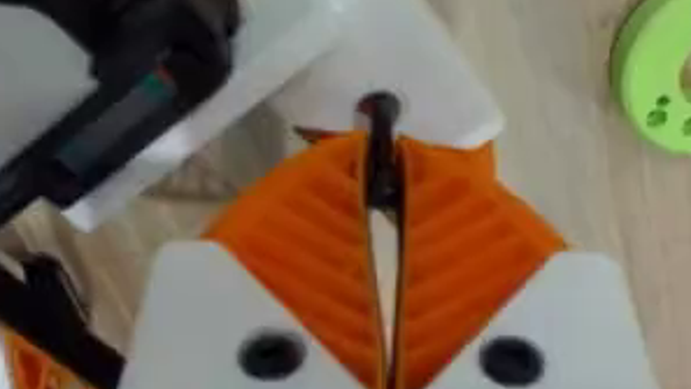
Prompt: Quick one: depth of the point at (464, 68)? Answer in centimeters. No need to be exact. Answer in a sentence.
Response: From where the picture was taken, the point at (464, 68) is about 20 cm away.

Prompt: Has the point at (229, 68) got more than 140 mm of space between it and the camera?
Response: yes

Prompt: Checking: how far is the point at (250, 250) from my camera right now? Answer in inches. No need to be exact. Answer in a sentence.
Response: From the viewpoint of this photo, the point at (250, 250) is 5 in away.

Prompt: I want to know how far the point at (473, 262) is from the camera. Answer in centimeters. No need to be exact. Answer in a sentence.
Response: From the lens, the point at (473, 262) is about 13 cm away.

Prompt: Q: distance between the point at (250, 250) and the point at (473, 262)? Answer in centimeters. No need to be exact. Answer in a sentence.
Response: The Euclidean distance from the point at (250, 250) to the point at (473, 262) measures 3 cm.

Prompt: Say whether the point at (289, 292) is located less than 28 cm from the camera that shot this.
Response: yes

